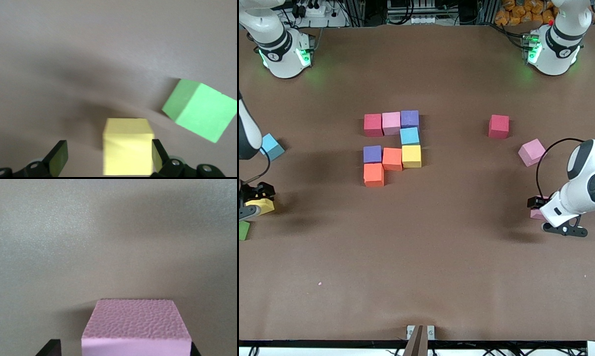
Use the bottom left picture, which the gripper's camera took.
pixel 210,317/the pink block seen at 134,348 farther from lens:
pixel 210,317
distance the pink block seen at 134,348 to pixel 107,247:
8.0 cm
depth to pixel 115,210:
15.4 cm
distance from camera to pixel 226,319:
16.5 cm
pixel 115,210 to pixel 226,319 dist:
12.8 cm
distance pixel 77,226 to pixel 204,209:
9.5 cm
